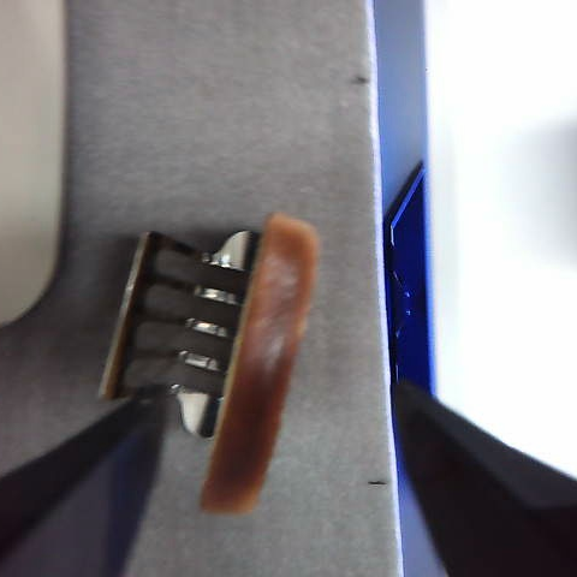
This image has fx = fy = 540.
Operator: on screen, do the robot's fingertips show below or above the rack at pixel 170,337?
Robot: Below
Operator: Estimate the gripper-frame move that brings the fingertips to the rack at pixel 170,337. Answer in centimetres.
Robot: 6.4 centimetres left, 6.4 centimetres down, 17.7 centimetres forward
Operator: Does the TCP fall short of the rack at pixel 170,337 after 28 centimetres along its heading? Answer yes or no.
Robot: No
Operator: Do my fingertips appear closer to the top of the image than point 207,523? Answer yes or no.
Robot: Yes
